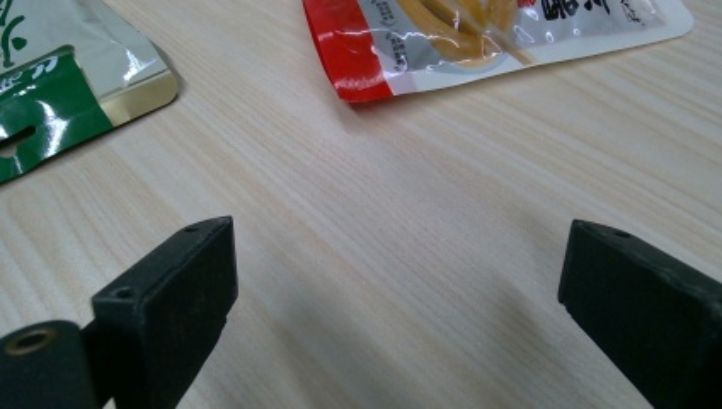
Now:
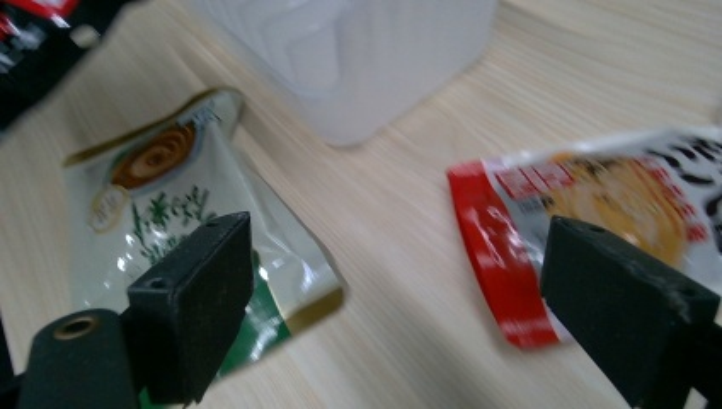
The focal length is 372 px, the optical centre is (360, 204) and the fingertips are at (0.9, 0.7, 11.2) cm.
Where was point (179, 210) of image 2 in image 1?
out of view
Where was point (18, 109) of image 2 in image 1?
out of view
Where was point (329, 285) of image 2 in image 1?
[159, 75]
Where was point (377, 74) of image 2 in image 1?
out of view
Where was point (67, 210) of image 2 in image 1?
out of view
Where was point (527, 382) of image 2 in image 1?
[364, 143]
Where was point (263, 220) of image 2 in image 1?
[79, 14]
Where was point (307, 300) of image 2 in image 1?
[130, 87]
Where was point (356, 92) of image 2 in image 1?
out of view
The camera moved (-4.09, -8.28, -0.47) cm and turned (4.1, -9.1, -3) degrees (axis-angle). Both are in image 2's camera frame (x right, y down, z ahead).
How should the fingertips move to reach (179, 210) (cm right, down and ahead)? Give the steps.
Same point in image 1: out of view, so can't triangulate
Depth ≈ 20.6 cm
Right of the camera = (x − centre x) × depth ÷ focal length = (179 − 360) × 20.6 ÷ 372 = -10.0 cm
Down from the camera = (y − centre y) × depth ÷ focal length = (210 − 204) × 20.6 ÷ 372 = 0.3 cm
Offset = (right, down, depth) − fingertips = (-10.0, 0.3, 20.6) − (0.9, 0.7, 11.2) = (-10.9, -0.4, 9.4) cm
Between the fingers? no
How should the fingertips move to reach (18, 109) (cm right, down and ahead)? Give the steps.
Same point in image 1: out of view, so can't triangulate
Depth ≈ 13.2 cm
Right of the camera ≈ -12.3 cm
Down from the camera ≈ -3.4 cm
Offset = (right, down, depth) − fingertips = (-12.3, -3.4, 13.2) − (0.9, 0.7, 11.2) = (-13.2, -4.1, 2.0) cm
Between the fingers? no
